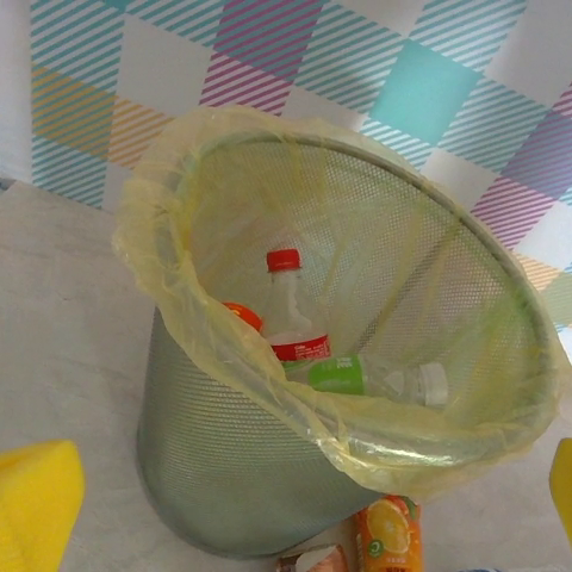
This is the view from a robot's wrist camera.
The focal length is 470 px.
1. In this picture, the orange juice bottle at pixel (389, 542) is left of the gripper or right? Tell me briefly.
Right, no doubt.
2. How far past the fingertips, in the pointing direction, is the orange juice bottle at pixel (389, 542)? Tell me briefly.
Close to 0.201 m.
3. how far is the orange juice bottle at pixel (389, 542) off the gripper line vertically in the hand cam
Tell me briefly.
Nudge it 0.308 m down.
